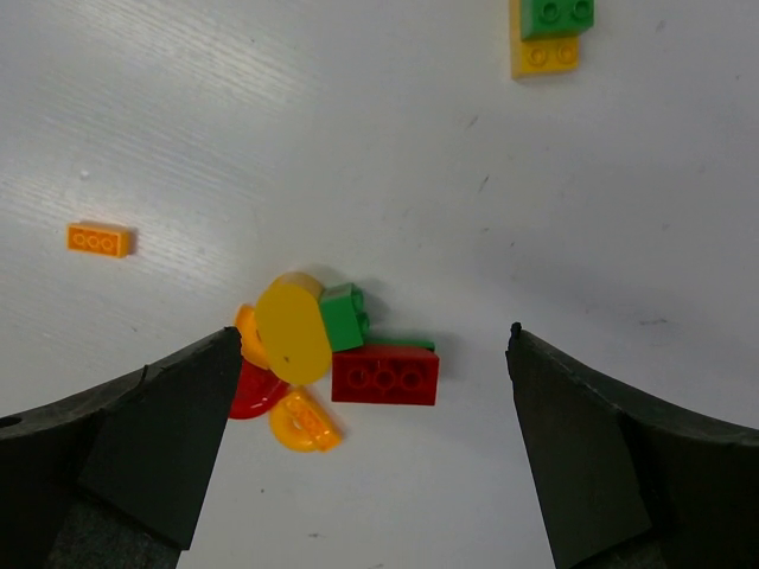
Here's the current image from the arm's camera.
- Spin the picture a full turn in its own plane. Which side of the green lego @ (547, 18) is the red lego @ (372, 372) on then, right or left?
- Left.
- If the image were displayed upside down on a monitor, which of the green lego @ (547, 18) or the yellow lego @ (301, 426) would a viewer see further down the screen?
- The green lego.
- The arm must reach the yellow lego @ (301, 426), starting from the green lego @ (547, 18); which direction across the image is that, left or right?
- Left.
